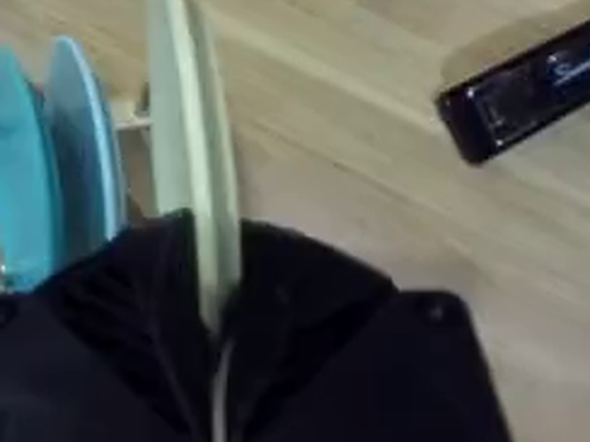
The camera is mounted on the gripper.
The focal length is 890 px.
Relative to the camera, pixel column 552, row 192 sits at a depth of 19 in.
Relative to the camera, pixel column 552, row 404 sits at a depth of 18 in.
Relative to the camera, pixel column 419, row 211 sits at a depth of 18 in.
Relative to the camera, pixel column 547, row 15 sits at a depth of 19 in.
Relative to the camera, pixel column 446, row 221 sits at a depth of 18 in.
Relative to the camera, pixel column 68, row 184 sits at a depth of 13 in.
